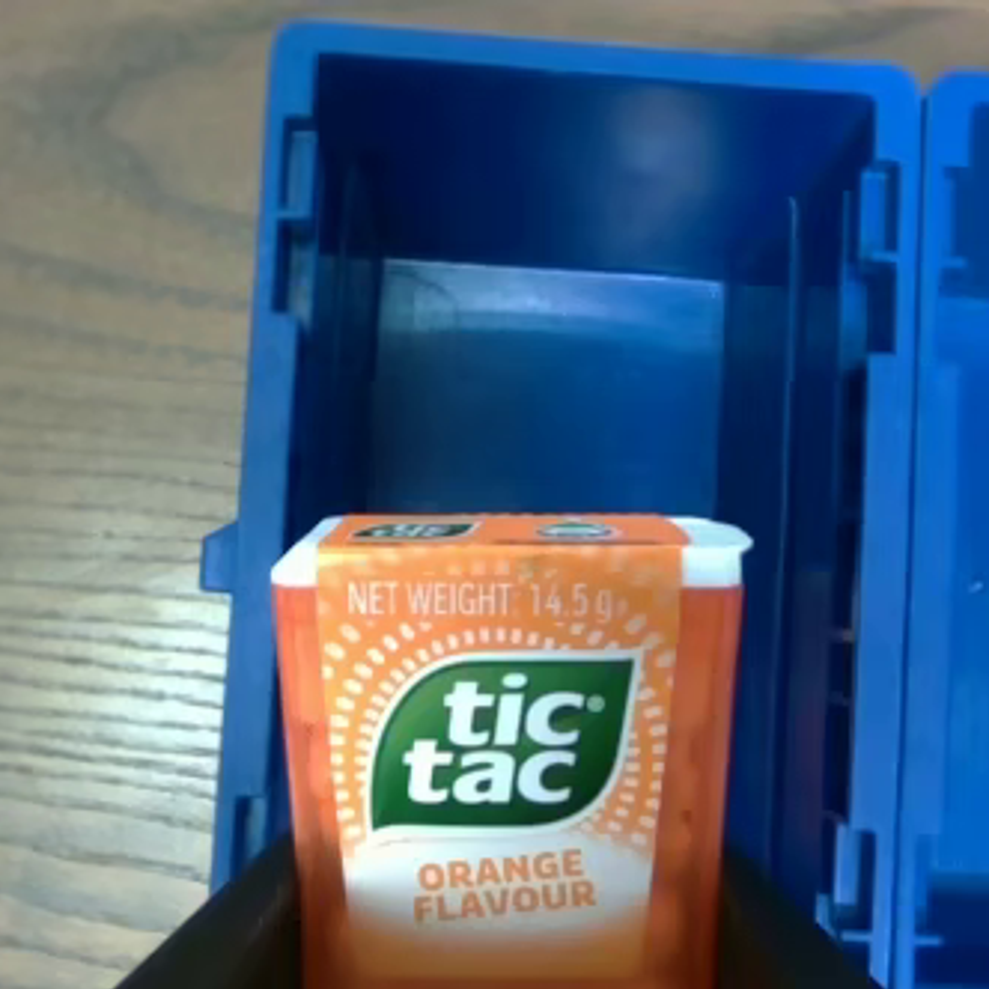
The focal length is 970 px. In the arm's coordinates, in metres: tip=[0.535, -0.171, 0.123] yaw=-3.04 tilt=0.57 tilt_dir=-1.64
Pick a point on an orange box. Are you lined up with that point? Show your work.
Orange box: pixel (504, 641)
Going straight down, the gripper lands at: (491, 896)
Error right in the image ≈ -0.001 m
Error up in the image ≈ 0.025 m
Image right, in the arm's axes = (cos(yaw), sin(yaw)) = (cos(-3.04), sin(-3.04)) = (-0.995, -0.101)
Image up, in the arm's axes = (-sin(yaw), cos(yaw)) = (0.101, -0.995)
Move = error right × image right + error up × image up = -0.001 × (-0.995, -0.101) + 0.025 × (0.101, -0.995) = (0.004, -0.025) m
Goal = tip + move = (0.535, -0.171) + (0.004, -0.025) = (0.539, -0.196) m
Length of the move = √(0.004² + (-0.025)²) = 0.025 m
Lined up (within 0.02 m)? 0.025 ≥ 0.02, so no
